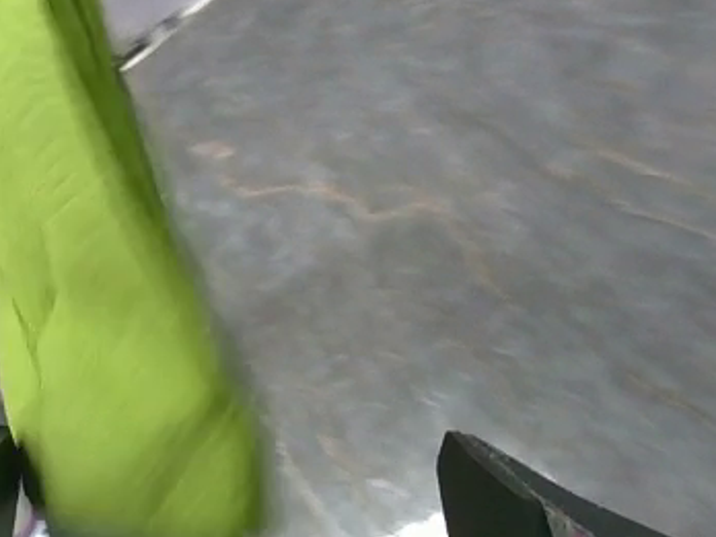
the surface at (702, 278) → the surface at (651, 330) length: 0.03 m
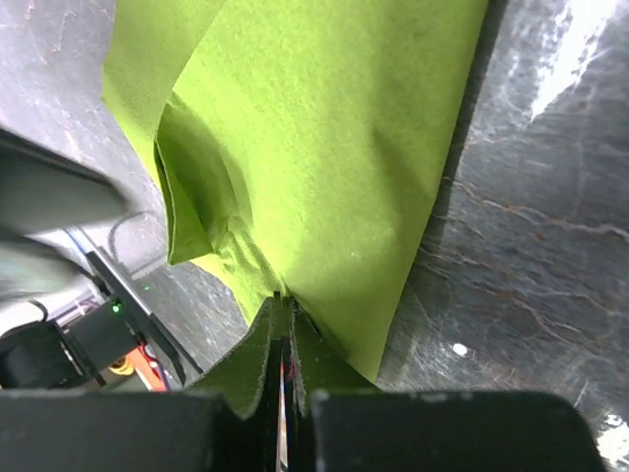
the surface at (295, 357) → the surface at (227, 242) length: 0.07 m
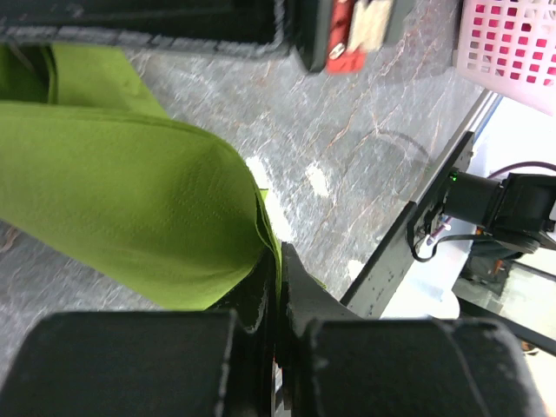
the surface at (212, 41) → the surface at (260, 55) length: 0.01 m
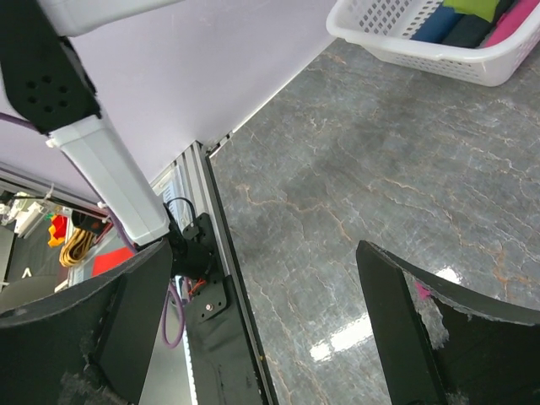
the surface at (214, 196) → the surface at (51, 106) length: 0.38 m
